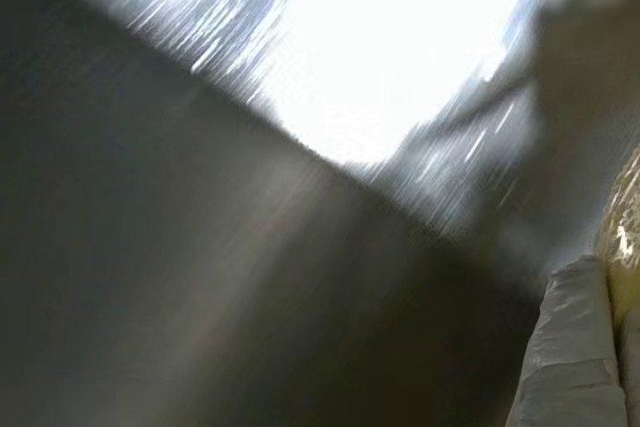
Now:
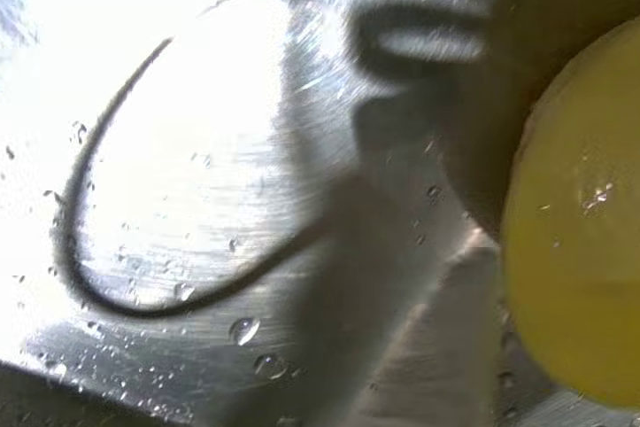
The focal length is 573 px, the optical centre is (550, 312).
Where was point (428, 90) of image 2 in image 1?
[595, 31]
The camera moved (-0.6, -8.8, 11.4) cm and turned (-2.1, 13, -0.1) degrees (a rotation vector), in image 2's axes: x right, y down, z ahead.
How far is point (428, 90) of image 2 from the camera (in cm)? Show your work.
Match in image 1: (595, 31)
Lens distortion: small
Corrected for the turn = (595, 31) rotated by (2.1, -13, 0.1) degrees = (464, 2)
Disparity in y = 2 − 90 = -88 px
Pixels from centre = 2 − 312 = -310 px
Depth = (focal length × move down − pixels from centre × move ahead) ÷ disparity = (573 × (-8.8) − (-310) × 11.4) ÷ (-88) = (-5042.4 − (-3534)) ÷ (-88) = -1508.4 ÷ (-88) = 17.1 cm
